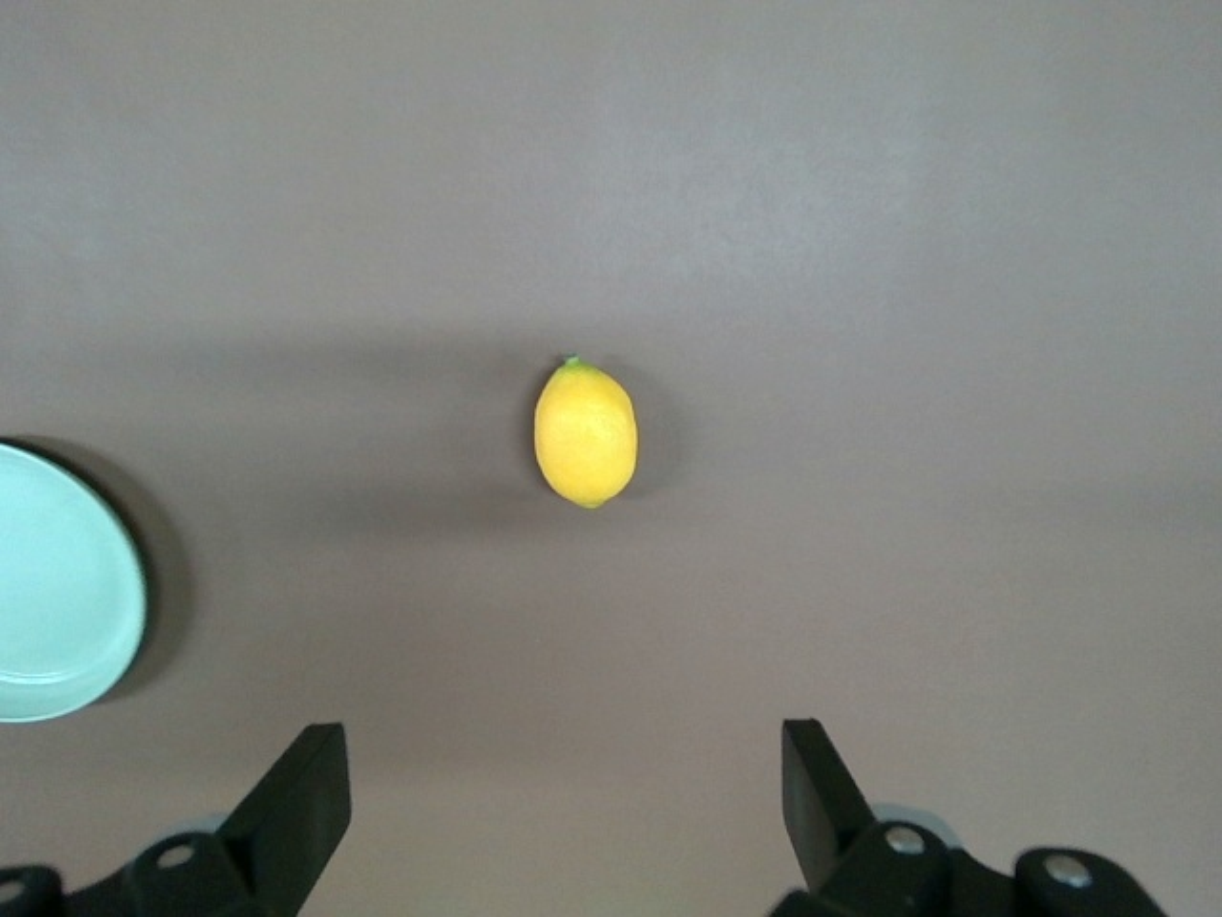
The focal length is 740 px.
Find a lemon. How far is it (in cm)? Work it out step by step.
Location: (583, 432)
Edges: (586, 363), (586, 505)
Apparent size = 505 - 363 = 142 px
Actual size ≈ 8.4 cm
Depth = focal length × actual size / apparent size = 740 × 8.4 / 142 = 43.8 cm
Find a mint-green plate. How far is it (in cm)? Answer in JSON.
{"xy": [48, 583], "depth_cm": 49.4}
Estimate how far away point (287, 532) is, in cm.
49.5
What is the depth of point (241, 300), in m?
0.458
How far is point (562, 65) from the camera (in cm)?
42.5
